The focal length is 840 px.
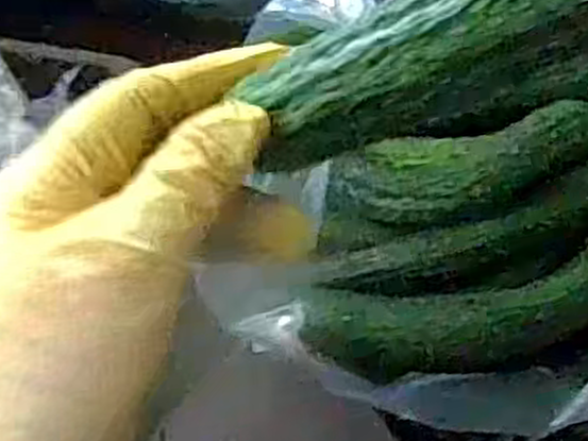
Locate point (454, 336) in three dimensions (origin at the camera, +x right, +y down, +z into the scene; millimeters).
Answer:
(97, 69, 503)

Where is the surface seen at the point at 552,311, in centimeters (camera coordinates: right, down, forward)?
(15.9, 5.8, 50.5)

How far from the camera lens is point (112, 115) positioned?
261 mm

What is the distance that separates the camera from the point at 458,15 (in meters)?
0.24

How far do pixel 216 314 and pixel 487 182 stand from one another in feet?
0.58

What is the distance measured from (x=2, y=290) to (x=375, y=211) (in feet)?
1.05

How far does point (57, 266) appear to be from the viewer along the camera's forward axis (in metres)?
0.23

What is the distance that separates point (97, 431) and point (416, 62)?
0.13 meters

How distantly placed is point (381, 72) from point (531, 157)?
282 mm

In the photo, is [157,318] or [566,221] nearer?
[157,318]

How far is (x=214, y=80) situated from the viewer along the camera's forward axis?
0.908 feet

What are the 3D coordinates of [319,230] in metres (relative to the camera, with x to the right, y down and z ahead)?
(0.018, 0.005, 0.527)

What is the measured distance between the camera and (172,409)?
46.5 centimetres

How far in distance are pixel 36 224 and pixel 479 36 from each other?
5.10 inches

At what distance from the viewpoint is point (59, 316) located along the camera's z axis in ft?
0.76

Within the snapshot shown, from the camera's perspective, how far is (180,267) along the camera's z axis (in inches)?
9.59

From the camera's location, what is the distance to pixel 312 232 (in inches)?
20.71

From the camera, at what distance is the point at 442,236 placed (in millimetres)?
522

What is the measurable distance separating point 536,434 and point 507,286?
91mm
